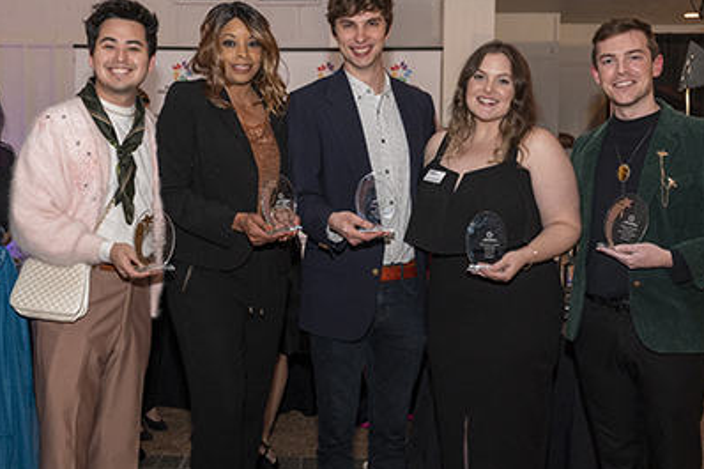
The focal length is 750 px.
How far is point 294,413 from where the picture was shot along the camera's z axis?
4.92 meters

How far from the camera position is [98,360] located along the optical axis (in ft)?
7.40

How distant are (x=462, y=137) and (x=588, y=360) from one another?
0.84 metres

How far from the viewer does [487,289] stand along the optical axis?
2.33 m

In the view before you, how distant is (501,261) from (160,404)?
9.92 feet

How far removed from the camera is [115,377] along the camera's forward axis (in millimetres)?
2321

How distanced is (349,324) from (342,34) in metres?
0.95

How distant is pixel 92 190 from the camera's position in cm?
221

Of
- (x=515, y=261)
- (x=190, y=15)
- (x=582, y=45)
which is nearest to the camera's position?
(x=515, y=261)

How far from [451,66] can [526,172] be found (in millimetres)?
5422

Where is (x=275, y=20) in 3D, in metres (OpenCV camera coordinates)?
(-0.92, -2.55, 8.84)

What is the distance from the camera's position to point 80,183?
2.19 meters

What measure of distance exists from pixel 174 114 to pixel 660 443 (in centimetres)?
184

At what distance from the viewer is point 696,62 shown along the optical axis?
7.46 metres

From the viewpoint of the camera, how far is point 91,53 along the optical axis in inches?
90.3

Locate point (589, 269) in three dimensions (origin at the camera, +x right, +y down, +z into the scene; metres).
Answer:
(0.77, 0.11, 2.51)

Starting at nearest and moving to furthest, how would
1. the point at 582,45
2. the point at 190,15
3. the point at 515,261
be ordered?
1. the point at 515,261
2. the point at 190,15
3. the point at 582,45

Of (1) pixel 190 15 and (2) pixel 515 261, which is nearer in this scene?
(2) pixel 515 261

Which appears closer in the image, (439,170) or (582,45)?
(439,170)

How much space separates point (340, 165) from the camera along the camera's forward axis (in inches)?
96.2

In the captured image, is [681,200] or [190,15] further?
[190,15]

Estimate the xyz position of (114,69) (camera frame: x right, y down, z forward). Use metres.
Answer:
(-0.73, -0.50, 2.24)

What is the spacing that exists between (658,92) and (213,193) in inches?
282
